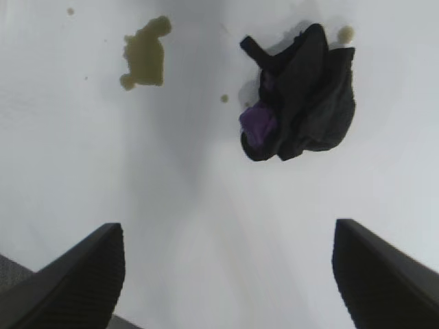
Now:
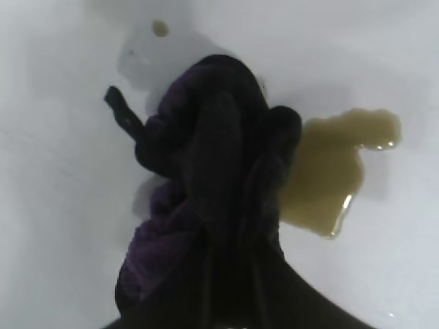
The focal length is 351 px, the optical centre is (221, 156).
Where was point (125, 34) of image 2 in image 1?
[52, 21]
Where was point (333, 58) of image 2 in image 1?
out of view
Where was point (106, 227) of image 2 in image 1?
[66, 119]
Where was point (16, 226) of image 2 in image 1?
[28, 134]
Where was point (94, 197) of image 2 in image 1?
[57, 106]
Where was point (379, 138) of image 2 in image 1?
[161, 30]
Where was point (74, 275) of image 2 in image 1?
[59, 150]
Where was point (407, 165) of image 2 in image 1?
[174, 38]
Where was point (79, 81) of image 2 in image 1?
[39, 51]
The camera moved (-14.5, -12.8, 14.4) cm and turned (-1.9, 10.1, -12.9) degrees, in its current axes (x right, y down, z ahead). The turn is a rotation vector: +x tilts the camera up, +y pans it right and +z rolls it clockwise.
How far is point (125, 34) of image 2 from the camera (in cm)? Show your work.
Match in image 1: (52, 21)
Lens distortion: small
Without the rotation = (52, 21) rotated by (1.9, -10.1, 12.9) degrees = (7, -53)
Disparity in x = 7 - 125 = -118 px
Pixels from centre = 7 - 221 = -214 px
Depth = (focal length * move right - pixels from centre * move ahead) / disparity = (351 * (-14.5) - (-214) * 14.4) / (-118) = (-5089.5 - (-3081.6)) / (-118) = -2007.9 / (-118) = 17.0 cm
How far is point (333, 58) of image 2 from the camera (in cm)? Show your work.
Match in image 1: out of view, so can't triangulate
Depth by eye ≈ 15.4 cm
